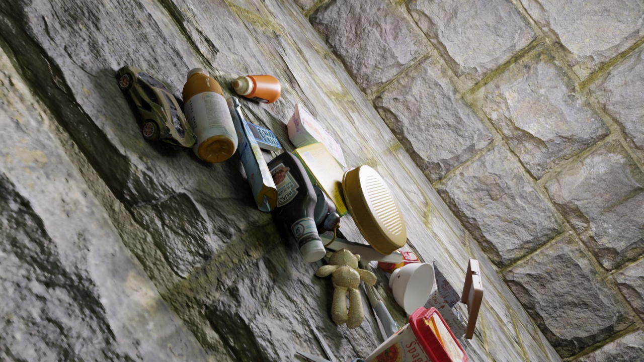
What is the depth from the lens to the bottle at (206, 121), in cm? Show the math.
Edges: (197, 68), (220, 162)
Actual size across the line of sight ≈ 15.3 cm
Size in the image = sqrt((220 - 197)^2 + (162 - 68)^2) = 97 px
Focal length ≈ 460 px
Depth = focal length * actual size / size in the image = 460 * 15.3 / 97 = 72.6 cm
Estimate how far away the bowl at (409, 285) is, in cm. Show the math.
Edges: (409, 263), (409, 315)
Actual size across the line of sight ≈ 11.4 cm
Size in the image = 315 - 263 = 52 px
Depth = focal length * actual size / size in the image = 460 * 11.4 / 52 = 100.8 cm
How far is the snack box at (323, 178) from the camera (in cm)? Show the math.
Edges: (294, 150), (346, 212)
Actual size across the line of sight ≈ 16.9 cm
Size in the image = sqrt((346 - 294)^2 + (212 - 150)^2) = 81 px
Depth = focal length * actual size / size in the image = 460 * 16.9 / 81 = 96.0 cm
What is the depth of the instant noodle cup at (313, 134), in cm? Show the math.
Edges: (292, 115), (346, 169)
Actual size across the line of sight ≈ 19.1 cm
Size in the image = sqrt((346 - 292)^2 + (169 - 115)^2) = 76 px
Depth = focal length * actual size / size in the image = 460 * 19.1 / 76 = 115.6 cm
